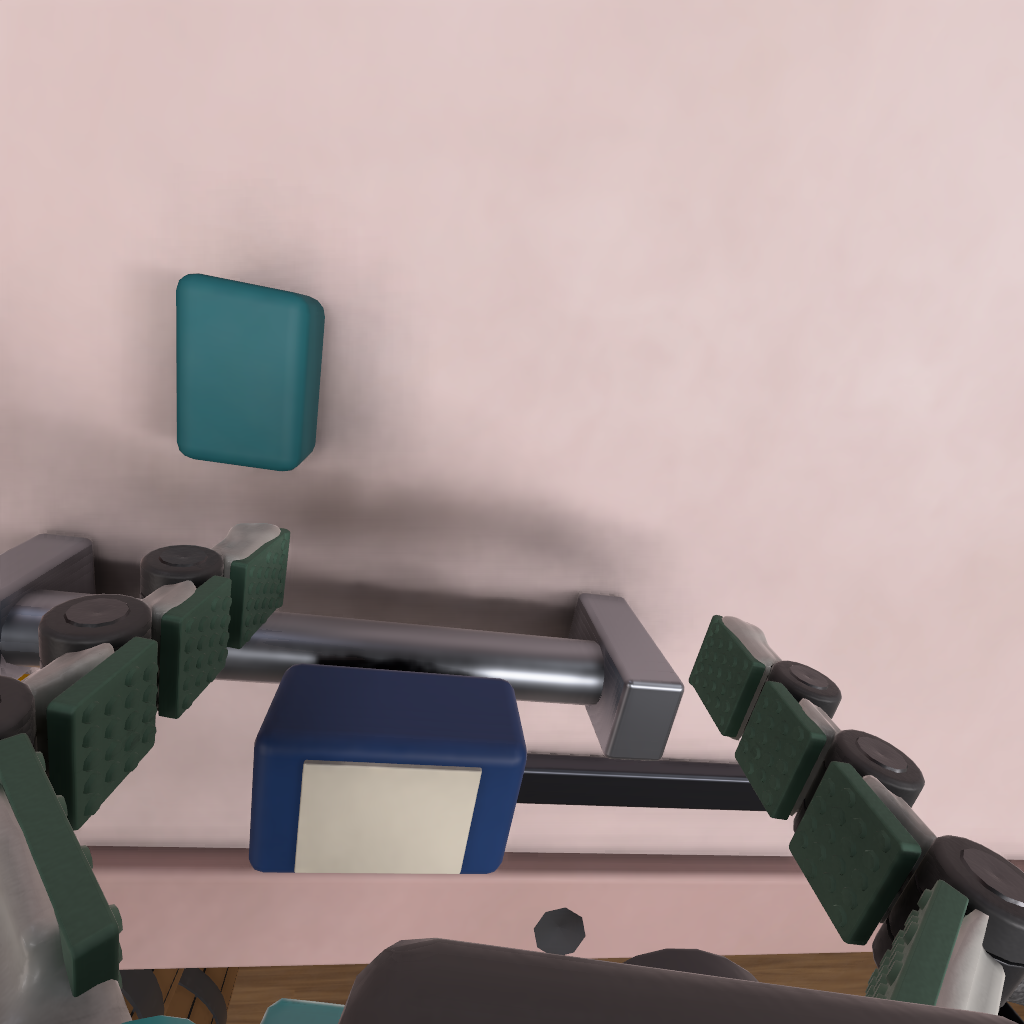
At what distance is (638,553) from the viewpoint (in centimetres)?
25.2

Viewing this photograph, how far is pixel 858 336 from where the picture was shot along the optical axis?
231 mm

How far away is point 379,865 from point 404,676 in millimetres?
49

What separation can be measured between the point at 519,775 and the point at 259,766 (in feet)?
0.214

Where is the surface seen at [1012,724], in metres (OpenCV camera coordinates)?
(0.306, 0.130, 0.325)

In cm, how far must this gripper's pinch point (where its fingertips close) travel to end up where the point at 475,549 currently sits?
9.4

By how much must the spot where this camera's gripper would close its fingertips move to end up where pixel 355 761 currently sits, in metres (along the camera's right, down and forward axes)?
(-0.036, 0.035, -0.015)

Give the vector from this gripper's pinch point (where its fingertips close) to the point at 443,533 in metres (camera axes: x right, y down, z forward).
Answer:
(-0.027, -0.017, 0.088)

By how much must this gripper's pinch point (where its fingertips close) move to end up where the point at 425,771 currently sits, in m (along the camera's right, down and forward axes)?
(-0.019, 0.039, -0.013)

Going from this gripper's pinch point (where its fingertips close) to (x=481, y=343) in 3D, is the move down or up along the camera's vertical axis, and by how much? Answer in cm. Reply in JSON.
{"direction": "up", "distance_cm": 9.4}

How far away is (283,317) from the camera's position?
0.549 ft

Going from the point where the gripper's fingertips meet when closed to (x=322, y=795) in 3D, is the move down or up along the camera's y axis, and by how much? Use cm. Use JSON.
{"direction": "down", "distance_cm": 4.4}

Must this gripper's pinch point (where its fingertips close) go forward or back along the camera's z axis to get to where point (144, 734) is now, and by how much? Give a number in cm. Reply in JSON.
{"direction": "back", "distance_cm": 5.8}

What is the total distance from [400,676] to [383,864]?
4.8 centimetres

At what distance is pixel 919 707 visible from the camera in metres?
0.310

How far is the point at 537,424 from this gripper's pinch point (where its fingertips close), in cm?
10.1

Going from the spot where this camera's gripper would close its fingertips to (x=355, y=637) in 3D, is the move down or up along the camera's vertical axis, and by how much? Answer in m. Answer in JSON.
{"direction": "down", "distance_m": 0.019}

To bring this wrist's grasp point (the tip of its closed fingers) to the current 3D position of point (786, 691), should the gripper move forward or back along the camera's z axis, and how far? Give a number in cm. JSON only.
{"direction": "back", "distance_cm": 3.0}

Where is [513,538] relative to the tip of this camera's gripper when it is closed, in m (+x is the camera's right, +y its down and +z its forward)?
(0.004, -0.015, 0.093)

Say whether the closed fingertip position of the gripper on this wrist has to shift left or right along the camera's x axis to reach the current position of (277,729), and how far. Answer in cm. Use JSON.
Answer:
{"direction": "left", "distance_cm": 5.5}
